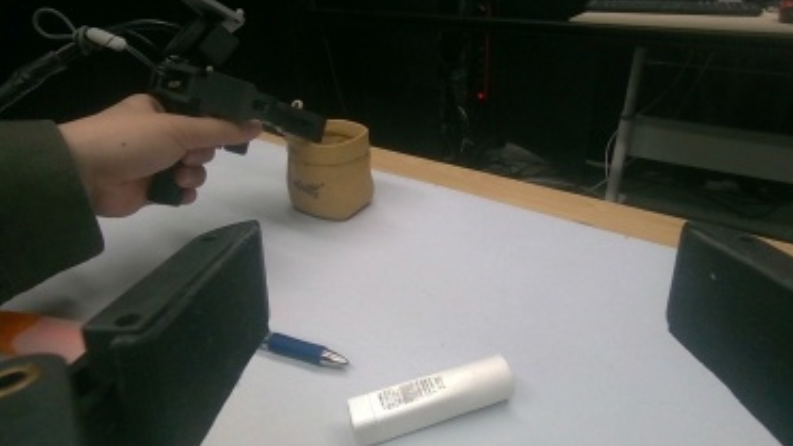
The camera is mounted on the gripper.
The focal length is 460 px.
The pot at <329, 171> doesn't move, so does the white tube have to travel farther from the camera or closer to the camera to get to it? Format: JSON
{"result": "farther"}
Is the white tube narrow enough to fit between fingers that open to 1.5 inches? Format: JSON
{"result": true}
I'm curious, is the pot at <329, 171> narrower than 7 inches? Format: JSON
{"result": true}
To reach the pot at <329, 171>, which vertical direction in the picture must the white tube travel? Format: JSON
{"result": "up"}
